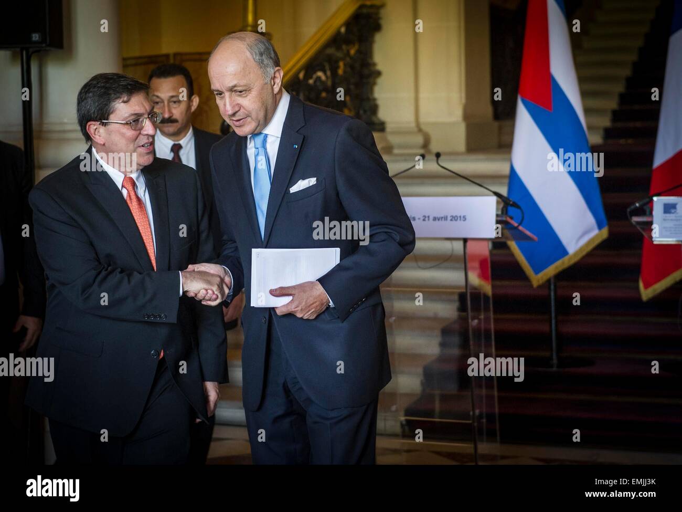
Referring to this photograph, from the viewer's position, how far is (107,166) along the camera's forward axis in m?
2.78

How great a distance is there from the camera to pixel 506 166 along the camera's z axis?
711 centimetres

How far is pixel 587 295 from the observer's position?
6164mm

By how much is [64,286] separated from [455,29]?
5.98 meters

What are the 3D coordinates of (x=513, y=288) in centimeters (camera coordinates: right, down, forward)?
(130, 24, 634)

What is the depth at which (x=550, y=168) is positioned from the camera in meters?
5.24

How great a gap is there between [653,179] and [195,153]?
9.45ft

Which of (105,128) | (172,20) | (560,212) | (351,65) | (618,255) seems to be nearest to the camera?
(105,128)

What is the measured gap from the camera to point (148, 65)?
29.5ft

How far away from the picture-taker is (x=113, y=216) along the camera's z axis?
8.89 feet

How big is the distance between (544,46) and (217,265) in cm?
327

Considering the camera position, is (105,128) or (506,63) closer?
(105,128)

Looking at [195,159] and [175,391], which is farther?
[195,159]

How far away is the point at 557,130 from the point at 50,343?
353 cm

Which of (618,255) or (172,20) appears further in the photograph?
(172,20)

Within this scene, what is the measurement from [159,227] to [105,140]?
0.33 m

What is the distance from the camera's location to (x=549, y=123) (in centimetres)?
525

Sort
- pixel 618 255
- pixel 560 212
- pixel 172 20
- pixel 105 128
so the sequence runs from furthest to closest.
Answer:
pixel 172 20, pixel 618 255, pixel 560 212, pixel 105 128

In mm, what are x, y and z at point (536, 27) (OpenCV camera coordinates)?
(1223, -1428, 5246)

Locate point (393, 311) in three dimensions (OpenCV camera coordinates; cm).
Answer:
(26, 28, 417)

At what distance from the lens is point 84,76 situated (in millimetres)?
4523

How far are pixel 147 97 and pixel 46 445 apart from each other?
2.43 meters

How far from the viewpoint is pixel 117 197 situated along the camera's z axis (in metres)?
2.72
